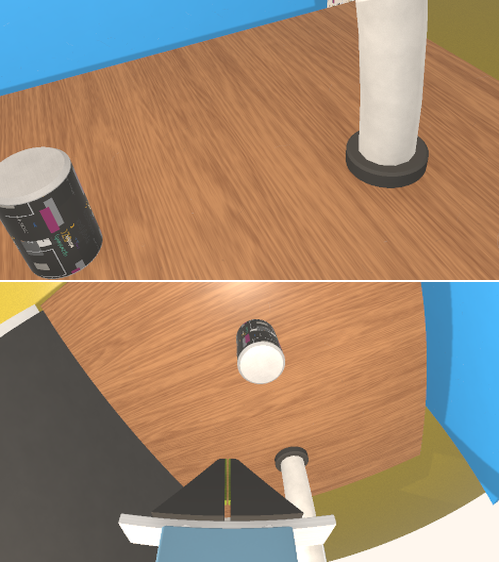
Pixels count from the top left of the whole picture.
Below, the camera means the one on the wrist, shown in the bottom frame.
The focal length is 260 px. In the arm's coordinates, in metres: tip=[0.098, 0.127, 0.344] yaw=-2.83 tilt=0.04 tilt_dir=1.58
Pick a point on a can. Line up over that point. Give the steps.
Can: pixel (259, 353)
Spot straight below the gripper: (230, 297)
Offset right in the picture ≈ 0.043 m
Offset up in the picture ≈ -0.056 m
Picture right, in the arm's axes = (cos(yaw), sin(yaw)) = (cos(-2.83), sin(-2.83)) = (-0.952, -0.307)
Picture up, in the arm's axes = (-sin(yaw), cos(yaw)) = (0.307, -0.952)
Move = offset right × picture right + offset up × picture up = 0.043 × (-0.952, -0.307) + (-0.056) × (0.307, -0.952) = (-0.058, 0.040) m
New position = tip + move = (0.098, 0.127) + (-0.058, 0.040) = (0.040, 0.167) m
Length of the move = √((-0.058)² + 0.040²) = 0.070 m
Lined up before moving (within 0.02 m)? 0.070 ≥ 0.02, so no
